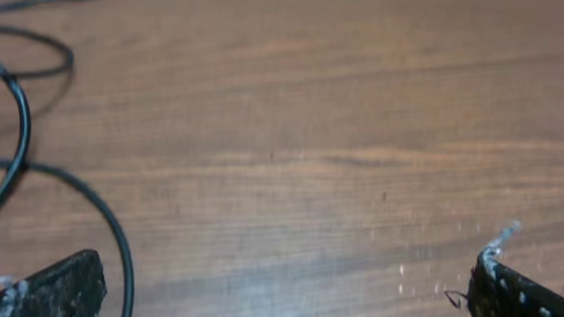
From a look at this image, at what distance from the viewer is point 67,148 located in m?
0.212

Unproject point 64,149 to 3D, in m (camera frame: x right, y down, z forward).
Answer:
(-0.120, -0.005, 0.211)

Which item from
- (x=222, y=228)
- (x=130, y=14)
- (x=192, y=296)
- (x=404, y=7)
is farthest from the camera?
(x=404, y=7)

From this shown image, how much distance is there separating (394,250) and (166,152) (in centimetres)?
14.1

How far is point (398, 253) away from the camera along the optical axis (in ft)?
0.679

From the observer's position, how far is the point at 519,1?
48.5 centimetres

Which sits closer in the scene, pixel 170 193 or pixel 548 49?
pixel 170 193

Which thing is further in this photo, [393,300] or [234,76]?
[234,76]

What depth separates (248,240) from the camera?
0.646ft

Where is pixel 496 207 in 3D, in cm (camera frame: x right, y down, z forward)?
(13.9, 3.2, 24.1)

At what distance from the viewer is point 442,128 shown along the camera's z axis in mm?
282

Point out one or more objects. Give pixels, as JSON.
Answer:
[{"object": "cord", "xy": [22, 128]}]

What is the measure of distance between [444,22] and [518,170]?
207 millimetres

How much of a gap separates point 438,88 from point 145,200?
9.87 inches

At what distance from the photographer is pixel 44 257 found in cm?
17.2

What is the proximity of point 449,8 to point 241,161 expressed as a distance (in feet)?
1.144

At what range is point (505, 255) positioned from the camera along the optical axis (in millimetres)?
219

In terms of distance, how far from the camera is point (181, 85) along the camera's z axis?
0.859 ft
